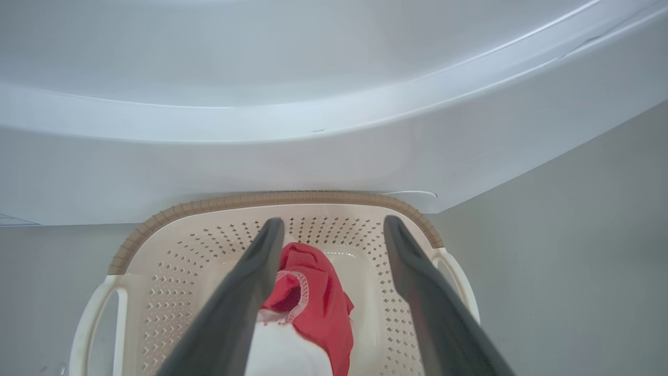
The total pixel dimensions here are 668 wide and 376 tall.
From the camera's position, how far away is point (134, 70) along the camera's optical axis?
131 millimetres

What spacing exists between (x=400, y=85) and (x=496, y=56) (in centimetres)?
5.3

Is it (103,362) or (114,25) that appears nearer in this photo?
(114,25)

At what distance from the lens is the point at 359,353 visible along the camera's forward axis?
0.937 ft

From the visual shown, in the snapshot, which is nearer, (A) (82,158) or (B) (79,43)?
(B) (79,43)

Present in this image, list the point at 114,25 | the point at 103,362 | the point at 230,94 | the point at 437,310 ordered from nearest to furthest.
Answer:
the point at 437,310 → the point at 114,25 → the point at 230,94 → the point at 103,362

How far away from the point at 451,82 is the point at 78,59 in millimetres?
201

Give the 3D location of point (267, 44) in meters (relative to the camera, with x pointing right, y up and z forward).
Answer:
(-0.035, 0.082, 0.130)

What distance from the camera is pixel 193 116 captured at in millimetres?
157

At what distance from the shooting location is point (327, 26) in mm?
125

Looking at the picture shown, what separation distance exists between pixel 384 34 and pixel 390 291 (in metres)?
0.231

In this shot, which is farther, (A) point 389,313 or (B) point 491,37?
(A) point 389,313

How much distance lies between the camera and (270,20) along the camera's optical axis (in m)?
0.119

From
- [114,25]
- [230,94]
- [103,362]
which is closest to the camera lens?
[114,25]

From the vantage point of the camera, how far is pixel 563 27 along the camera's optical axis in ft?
0.395

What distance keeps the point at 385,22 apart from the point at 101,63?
14.7 centimetres

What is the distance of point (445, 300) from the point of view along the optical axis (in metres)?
0.065

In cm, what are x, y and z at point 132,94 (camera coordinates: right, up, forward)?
(-11.9, 6.4, 14.4)

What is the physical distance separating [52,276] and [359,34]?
0.419 meters

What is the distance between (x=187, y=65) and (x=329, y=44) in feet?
0.255

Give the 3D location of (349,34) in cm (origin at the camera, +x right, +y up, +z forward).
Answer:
(0.8, 8.7, 12.9)

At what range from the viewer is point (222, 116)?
159 mm

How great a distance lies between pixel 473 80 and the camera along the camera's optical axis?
147 mm
